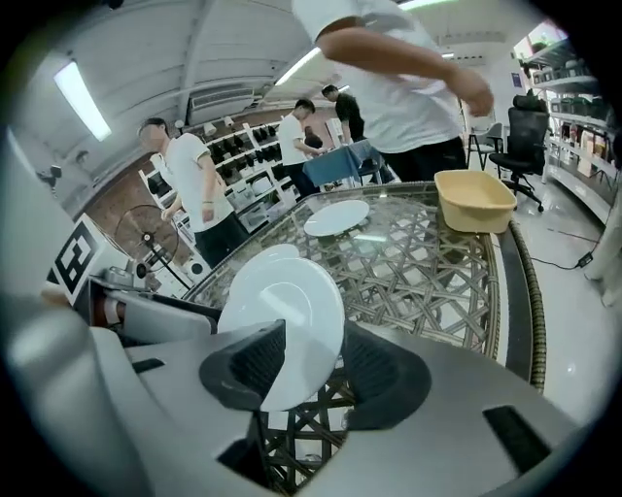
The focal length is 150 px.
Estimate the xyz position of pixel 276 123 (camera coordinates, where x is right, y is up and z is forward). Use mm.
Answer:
(-812, 2708, 2517)

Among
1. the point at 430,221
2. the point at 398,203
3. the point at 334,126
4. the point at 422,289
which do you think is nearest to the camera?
the point at 422,289

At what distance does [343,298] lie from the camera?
0.182 metres

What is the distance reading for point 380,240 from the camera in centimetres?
23.8

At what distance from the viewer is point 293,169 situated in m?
1.850

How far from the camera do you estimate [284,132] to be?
1.526 meters

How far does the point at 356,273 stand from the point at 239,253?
37.4 centimetres

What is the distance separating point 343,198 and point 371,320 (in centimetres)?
40.0

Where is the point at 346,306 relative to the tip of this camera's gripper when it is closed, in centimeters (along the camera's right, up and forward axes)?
(4.6, -1.7, 6.5)

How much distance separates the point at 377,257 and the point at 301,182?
2.031 m

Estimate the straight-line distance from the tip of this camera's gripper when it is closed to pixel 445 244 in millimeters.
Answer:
213

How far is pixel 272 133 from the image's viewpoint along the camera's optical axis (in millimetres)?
2517

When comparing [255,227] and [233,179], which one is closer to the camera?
[233,179]

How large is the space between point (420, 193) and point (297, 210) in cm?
40.5

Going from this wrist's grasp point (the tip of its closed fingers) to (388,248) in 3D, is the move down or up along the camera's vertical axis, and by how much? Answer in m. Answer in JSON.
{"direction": "up", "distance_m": 0.054}

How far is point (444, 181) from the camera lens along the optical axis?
0.222 m

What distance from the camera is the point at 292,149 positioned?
1653 millimetres

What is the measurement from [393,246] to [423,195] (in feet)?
0.610

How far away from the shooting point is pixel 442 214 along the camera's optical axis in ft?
0.697

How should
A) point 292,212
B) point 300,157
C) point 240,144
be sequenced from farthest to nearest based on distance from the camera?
point 240,144 > point 300,157 > point 292,212

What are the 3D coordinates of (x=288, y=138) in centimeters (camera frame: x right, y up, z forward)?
(-32.7, 139.5, 155.6)

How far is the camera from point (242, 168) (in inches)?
89.32

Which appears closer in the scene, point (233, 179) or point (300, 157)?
point (300, 157)

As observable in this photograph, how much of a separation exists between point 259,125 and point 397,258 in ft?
11.421

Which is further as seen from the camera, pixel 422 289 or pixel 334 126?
pixel 334 126

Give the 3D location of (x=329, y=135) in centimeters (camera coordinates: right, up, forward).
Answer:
(54.9, 405.4, 439.5)

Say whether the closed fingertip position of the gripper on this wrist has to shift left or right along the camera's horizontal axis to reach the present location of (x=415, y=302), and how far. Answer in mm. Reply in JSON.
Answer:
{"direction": "right", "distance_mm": 117}
